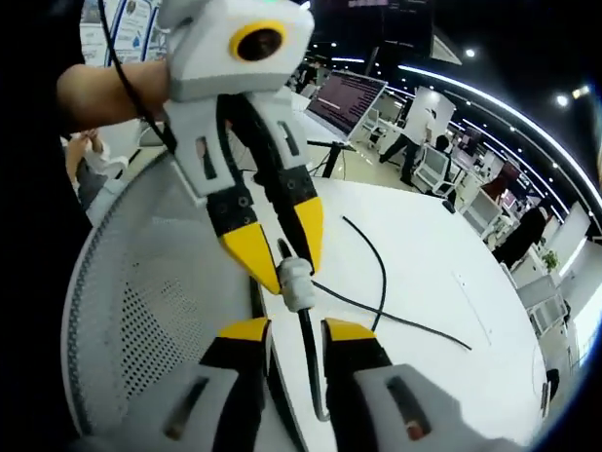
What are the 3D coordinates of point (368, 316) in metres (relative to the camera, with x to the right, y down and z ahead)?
(0.124, 0.165, 0.336)

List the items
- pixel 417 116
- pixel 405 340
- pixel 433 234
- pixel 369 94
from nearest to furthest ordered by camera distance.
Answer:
pixel 405 340 → pixel 369 94 → pixel 433 234 → pixel 417 116

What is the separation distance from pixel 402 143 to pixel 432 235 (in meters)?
3.455

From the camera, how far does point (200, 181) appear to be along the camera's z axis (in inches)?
3.71

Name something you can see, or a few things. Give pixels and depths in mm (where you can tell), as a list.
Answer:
- gland [296, 280]: 113 mm
- short cable [309, 358]

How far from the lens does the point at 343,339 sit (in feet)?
0.267

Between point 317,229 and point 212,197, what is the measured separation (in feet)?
0.211

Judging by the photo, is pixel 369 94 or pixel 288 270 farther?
pixel 369 94

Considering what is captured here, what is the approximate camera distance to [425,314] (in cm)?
36.6

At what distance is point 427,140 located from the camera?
2.801 m

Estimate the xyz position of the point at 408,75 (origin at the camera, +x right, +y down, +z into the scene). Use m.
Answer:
(3.078, -4.316, 4.077)

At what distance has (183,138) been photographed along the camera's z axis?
9.0cm

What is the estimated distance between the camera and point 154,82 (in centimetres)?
8.1

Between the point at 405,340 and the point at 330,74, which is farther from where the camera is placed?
the point at 330,74

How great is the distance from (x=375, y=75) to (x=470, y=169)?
419.4 centimetres

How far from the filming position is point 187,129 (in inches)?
3.57

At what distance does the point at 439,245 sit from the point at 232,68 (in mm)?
753

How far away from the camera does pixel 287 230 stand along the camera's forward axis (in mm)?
132
